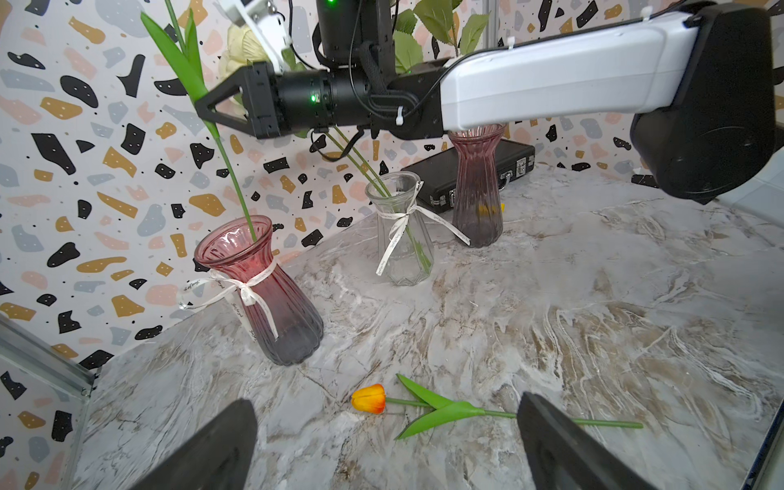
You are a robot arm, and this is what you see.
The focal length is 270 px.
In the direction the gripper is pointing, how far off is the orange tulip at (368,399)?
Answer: 0.172 metres.
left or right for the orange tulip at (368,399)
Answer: Left.
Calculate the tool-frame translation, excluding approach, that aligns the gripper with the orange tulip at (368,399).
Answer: 0.023 metres left / 0.221 metres down.
